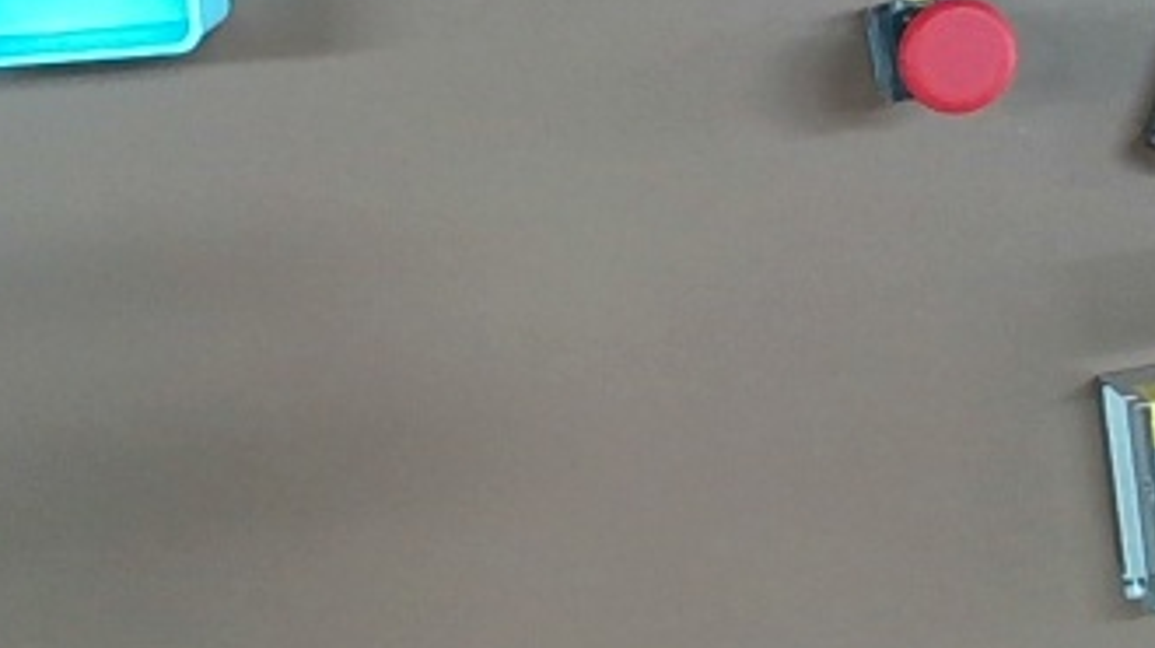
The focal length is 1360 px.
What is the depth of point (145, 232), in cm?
54.5
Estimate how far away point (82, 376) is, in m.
0.555
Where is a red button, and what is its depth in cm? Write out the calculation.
Pixel: (960, 50)
Edge pixels: (918, 15), (1000, 97)
Span in pixels = √((1000 − 918)² + (97 − 15)²) = 116 px
Physical span ≈ 3.8 cm
Distance from the camera = focal length × physical span ÷ span in pixels = 1360 × 3.8 ÷ 116 = 44.6 cm
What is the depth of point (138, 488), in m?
0.562
